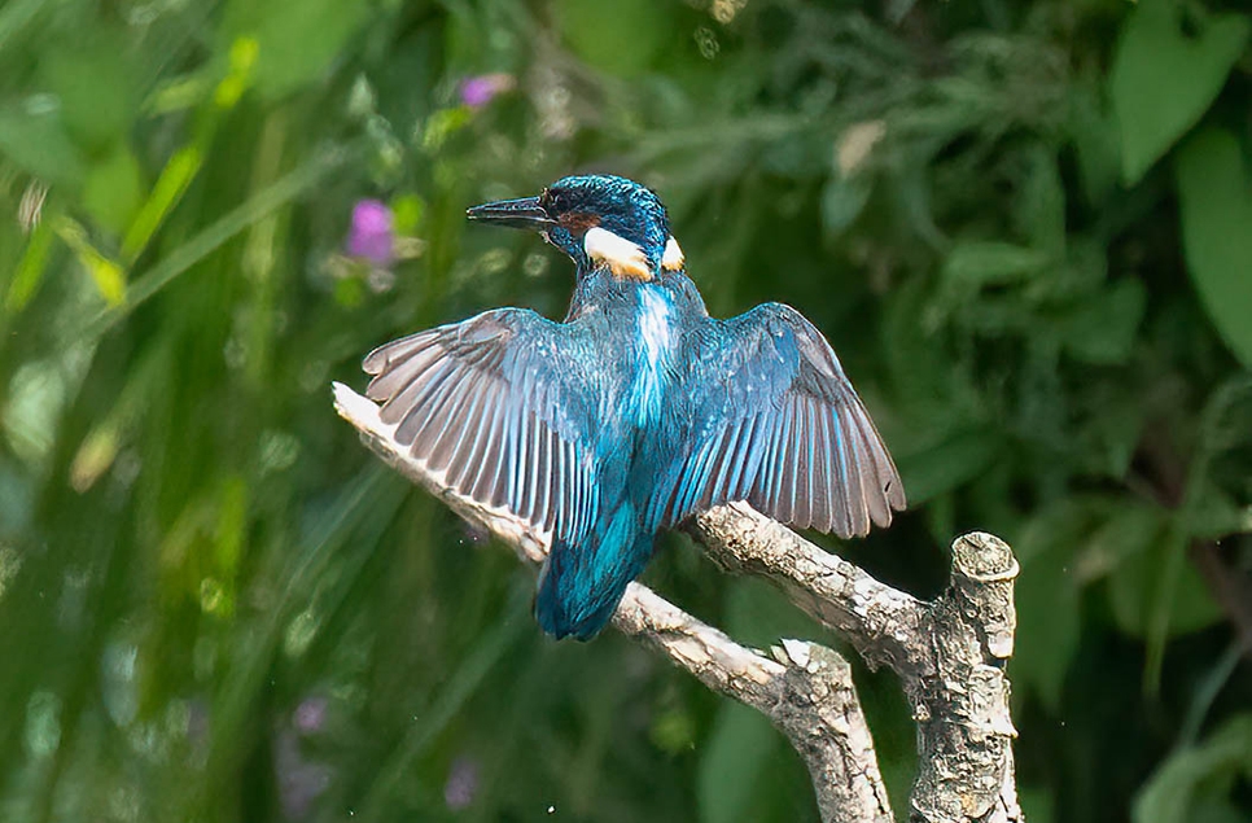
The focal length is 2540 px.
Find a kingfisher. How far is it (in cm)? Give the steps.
Location: (631, 405)
Edges: (375, 350), (896, 471)
Span in pixels = sqrt((896 - 375)^2 + (471 - 350)^2) = 535 px
True span: about 15.0 cm
Distance from the camera = focal length * true span / span in pixels = 2540 * 15.0 / 535 = 71.2 cm
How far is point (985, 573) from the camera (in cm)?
66.6
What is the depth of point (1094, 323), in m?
0.99
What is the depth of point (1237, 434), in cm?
100.5
